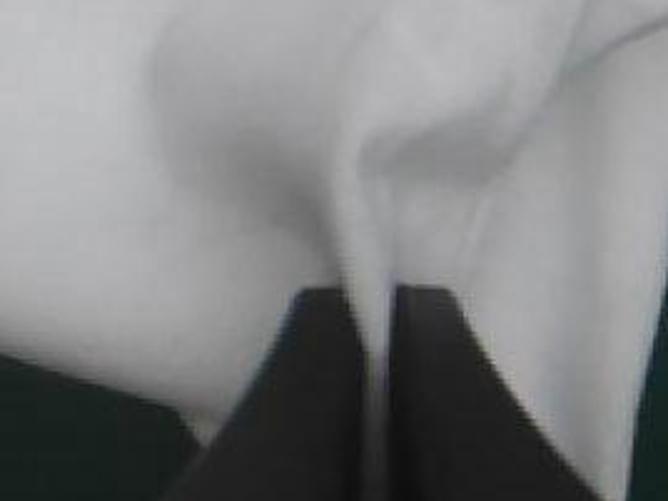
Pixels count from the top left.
Find the depth of the point at (429, 459).
1: 0.090 m
2: 0.042 m
1
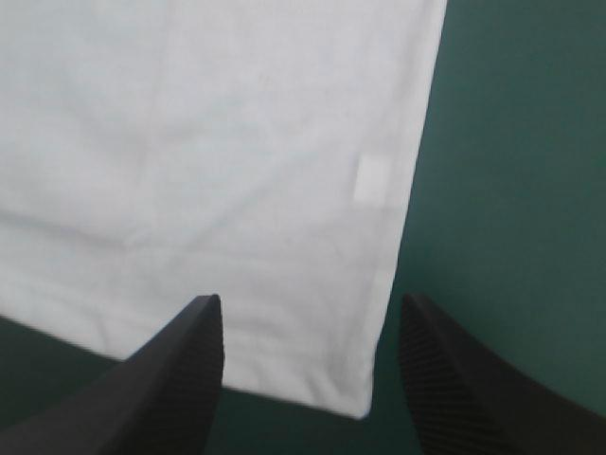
Find the depth of the point at (69, 330).
1: 0.218 m
2: 0.068 m
3: 0.122 m
1
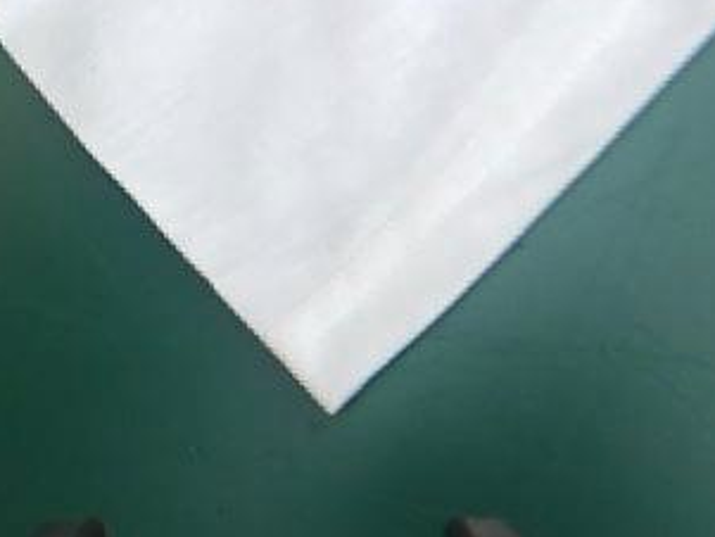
Find the depth of the point at (53, 352).
1: 0.240 m
2: 0.438 m
1
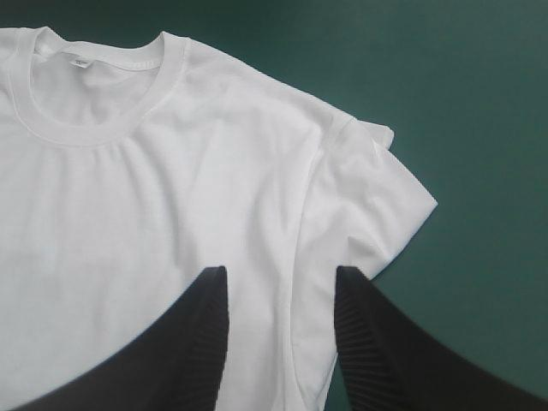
Find the depth of the point at (210, 88).
1: 1.882 m
2: 1.109 m
3: 0.654 m
4: 0.385 m
4
